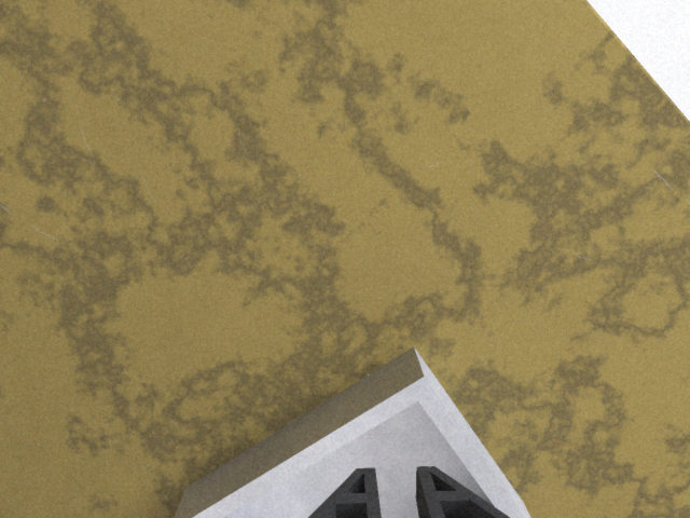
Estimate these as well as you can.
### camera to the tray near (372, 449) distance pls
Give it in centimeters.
~23.2cm

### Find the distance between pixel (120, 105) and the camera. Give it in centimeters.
~19.3cm

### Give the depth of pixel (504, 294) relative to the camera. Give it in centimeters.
~21.6cm

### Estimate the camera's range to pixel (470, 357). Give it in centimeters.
~22.4cm

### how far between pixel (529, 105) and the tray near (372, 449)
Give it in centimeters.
~16.5cm

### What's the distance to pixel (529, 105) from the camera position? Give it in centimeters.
~19.5cm

